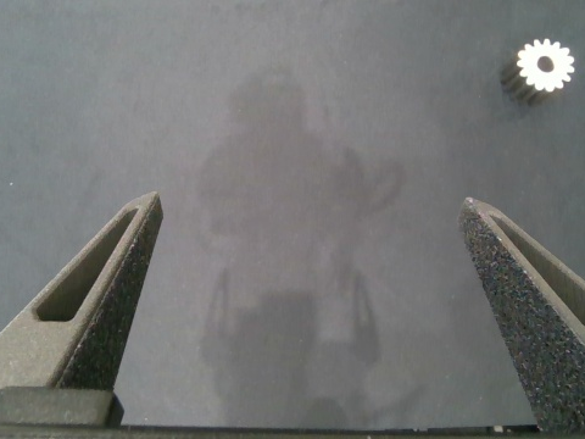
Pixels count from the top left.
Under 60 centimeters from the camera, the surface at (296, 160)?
Yep.
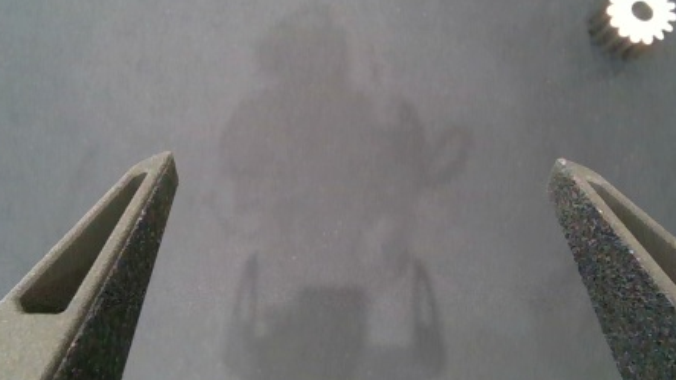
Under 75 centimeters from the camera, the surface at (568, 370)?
Yep.
